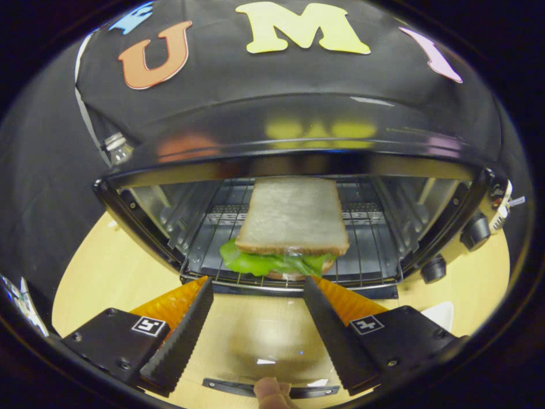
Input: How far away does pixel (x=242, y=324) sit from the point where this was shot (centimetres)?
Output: about 16.7 cm
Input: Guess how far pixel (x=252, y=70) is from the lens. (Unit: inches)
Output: about 14.6 in
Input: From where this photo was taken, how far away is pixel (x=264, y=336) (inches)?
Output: about 6.1 in
